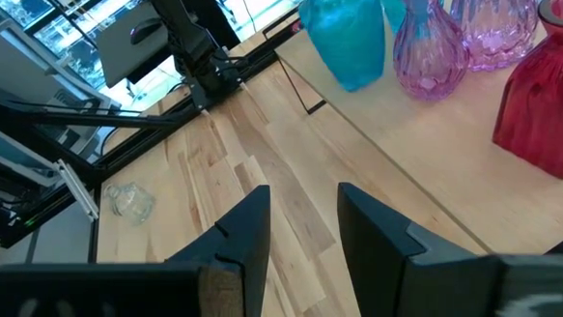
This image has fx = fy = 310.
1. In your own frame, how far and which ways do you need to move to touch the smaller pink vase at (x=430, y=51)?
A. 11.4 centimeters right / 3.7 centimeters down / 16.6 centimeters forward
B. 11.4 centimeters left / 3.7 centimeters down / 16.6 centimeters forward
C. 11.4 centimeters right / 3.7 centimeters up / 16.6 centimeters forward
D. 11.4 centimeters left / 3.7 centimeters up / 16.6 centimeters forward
C.
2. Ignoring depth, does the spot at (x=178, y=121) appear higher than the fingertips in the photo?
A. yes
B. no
A.
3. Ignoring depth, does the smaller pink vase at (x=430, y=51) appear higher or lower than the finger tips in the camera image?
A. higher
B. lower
A.
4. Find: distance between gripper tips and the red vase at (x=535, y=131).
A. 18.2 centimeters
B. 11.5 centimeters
A.
